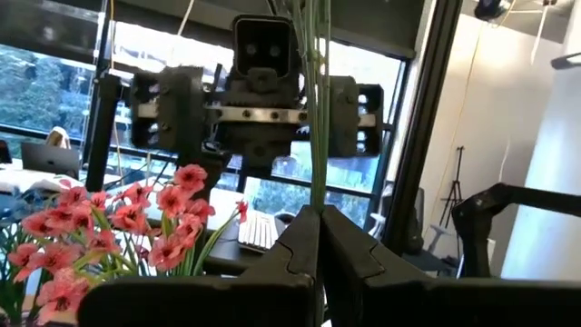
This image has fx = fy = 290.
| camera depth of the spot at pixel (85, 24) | 2.87 m |
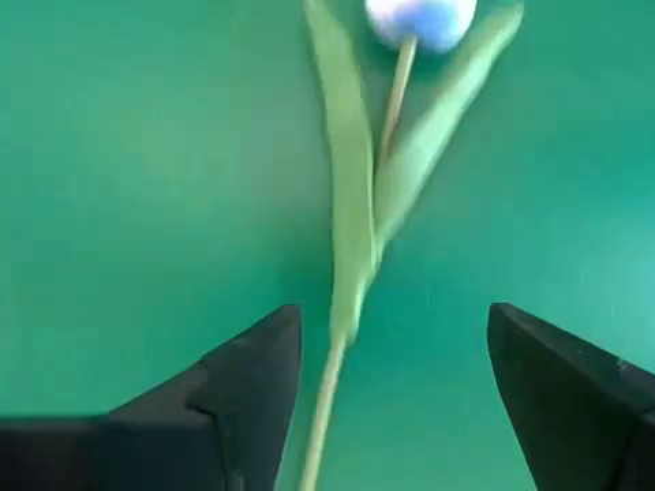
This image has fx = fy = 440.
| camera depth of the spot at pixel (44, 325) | 0.15 m |
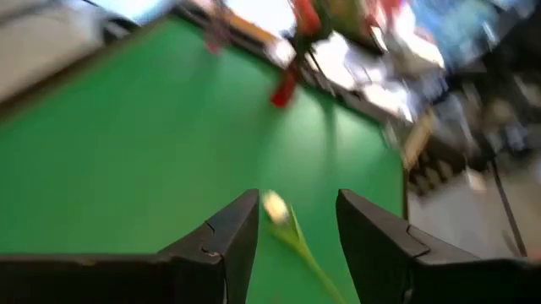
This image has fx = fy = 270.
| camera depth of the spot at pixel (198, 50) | 0.68 m |
